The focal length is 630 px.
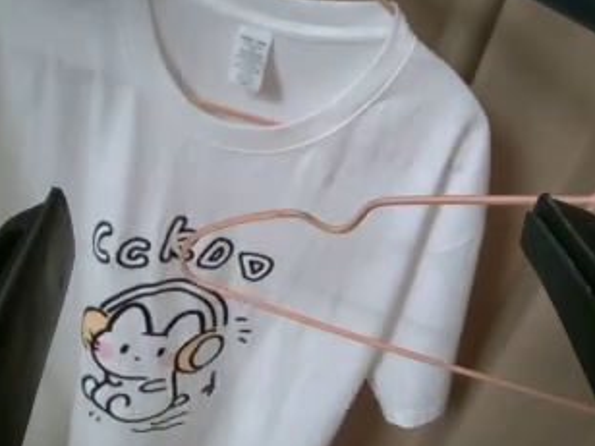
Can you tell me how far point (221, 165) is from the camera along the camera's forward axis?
0.54 meters

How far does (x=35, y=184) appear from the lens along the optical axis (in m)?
0.52

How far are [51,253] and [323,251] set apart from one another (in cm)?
46.3

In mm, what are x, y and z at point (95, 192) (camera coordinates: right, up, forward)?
(-175, 26, 531)

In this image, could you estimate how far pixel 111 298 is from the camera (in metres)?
0.58

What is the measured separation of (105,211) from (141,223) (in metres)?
0.03

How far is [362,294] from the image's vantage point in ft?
2.12

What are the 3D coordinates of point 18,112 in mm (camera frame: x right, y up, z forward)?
(-224, 88, 488)

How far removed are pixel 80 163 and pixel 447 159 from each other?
0.32m

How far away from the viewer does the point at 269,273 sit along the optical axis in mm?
622

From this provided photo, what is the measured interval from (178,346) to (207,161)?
211mm

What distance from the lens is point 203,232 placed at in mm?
561

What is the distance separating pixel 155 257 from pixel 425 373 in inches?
12.37

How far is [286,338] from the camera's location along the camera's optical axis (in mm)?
672

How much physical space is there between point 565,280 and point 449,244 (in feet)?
1.49

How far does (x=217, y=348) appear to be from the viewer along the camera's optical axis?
0.66 metres

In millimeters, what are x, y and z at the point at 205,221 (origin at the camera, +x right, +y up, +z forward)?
(-85, 1, 570)

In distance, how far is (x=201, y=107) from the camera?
523mm
